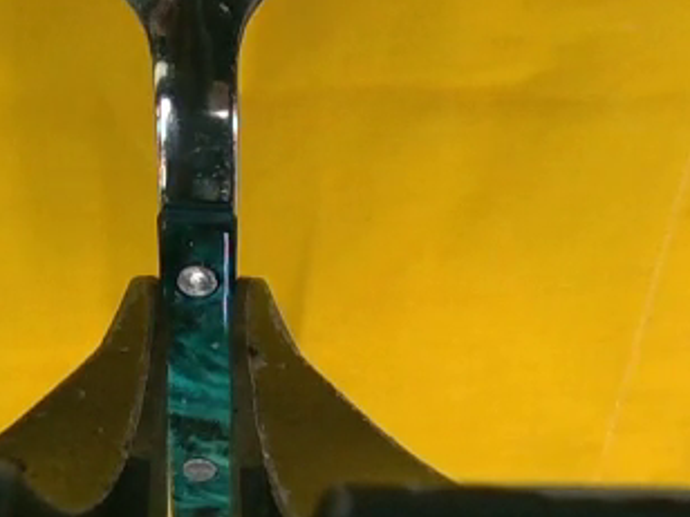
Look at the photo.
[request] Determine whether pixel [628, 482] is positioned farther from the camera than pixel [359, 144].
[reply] Yep
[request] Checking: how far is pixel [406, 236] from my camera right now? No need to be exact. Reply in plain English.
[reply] It's about 19 cm away.
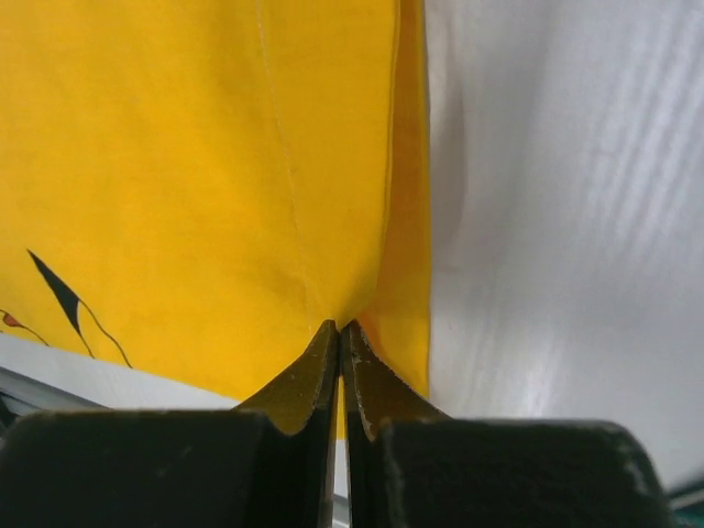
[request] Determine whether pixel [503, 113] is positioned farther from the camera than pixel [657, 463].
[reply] Nope
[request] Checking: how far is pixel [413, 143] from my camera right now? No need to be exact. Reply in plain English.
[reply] It's about 12 cm away.
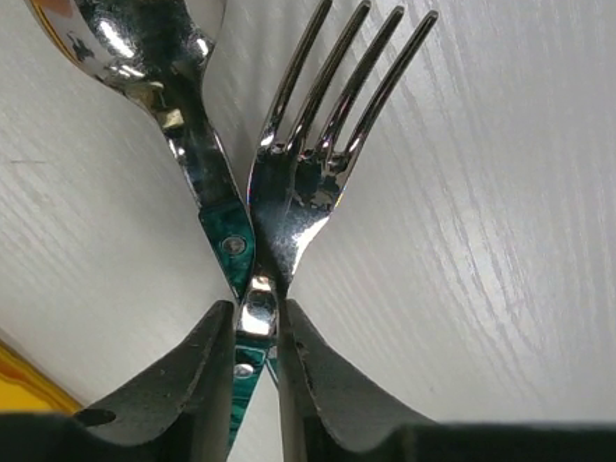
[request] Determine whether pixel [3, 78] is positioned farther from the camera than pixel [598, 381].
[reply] Nope
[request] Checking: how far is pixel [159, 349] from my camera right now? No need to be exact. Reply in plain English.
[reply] It's about 18 cm away.
